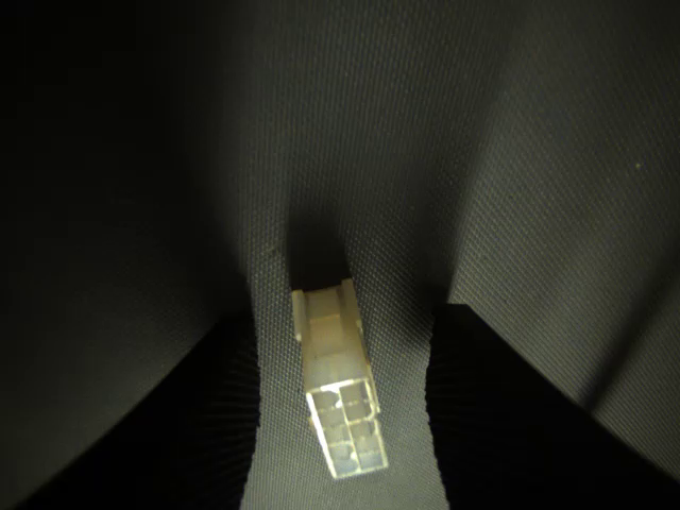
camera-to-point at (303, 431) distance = 15 centimeters.
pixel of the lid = No lid in this image.
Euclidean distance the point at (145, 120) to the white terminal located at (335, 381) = 5 centimeters.
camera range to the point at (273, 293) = 13 centimeters.
